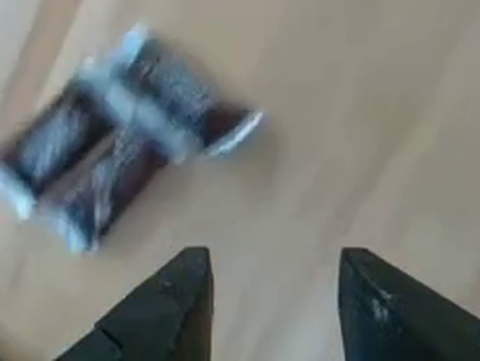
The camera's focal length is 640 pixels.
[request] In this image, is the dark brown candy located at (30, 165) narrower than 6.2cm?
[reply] Yep
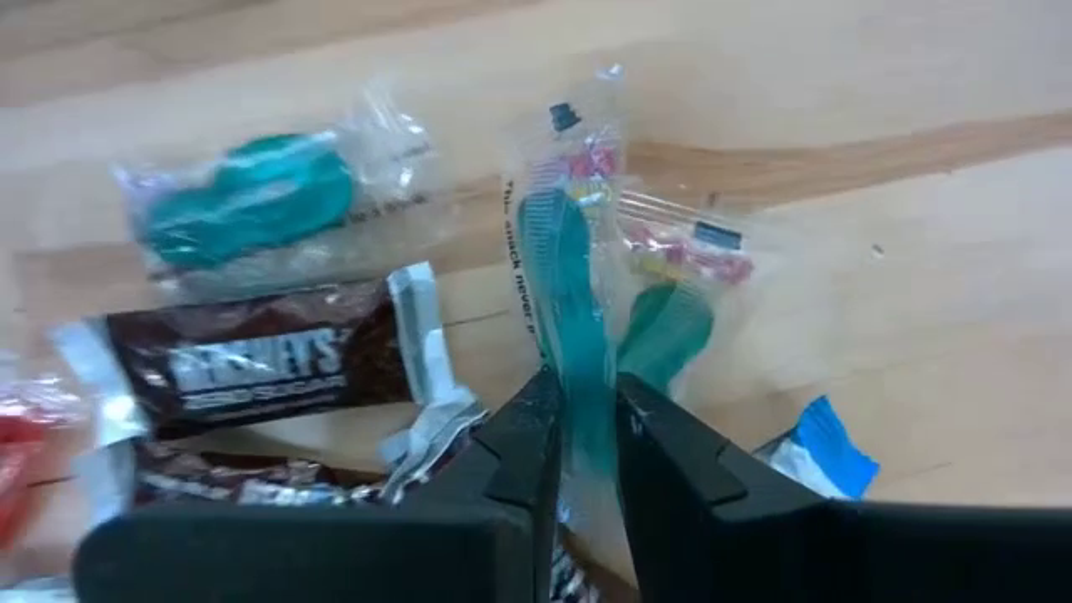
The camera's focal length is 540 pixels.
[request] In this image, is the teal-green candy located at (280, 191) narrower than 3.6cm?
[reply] Yep
